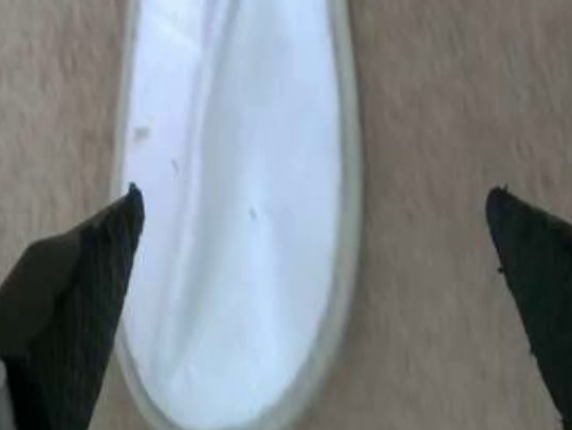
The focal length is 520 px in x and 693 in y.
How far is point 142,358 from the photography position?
0.19 metres

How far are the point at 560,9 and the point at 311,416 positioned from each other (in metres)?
0.15

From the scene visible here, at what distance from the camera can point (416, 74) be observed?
0.20 metres

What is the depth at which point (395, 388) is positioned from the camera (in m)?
0.20

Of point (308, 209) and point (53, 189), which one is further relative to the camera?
point (53, 189)

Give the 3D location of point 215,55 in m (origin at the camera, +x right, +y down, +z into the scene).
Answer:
(-0.026, -0.044, 0.188)

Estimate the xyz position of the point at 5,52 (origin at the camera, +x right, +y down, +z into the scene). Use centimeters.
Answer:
(-13.1, -5.7, 23.3)

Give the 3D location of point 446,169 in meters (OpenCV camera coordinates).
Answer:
(0.061, -0.013, 0.194)

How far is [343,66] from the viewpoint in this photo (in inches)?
7.25

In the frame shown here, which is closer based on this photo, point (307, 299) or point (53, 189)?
point (307, 299)

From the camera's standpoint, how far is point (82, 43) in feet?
0.74

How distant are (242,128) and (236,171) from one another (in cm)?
1.2

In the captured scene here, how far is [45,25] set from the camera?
0.23 m

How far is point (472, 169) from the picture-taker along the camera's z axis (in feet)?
0.63

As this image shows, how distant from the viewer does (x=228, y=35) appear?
188 millimetres

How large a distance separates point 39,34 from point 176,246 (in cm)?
11.0

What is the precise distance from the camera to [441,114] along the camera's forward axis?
19.5cm

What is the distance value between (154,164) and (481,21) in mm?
131

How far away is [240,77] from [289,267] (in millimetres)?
55

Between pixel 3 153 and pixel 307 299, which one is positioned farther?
pixel 3 153
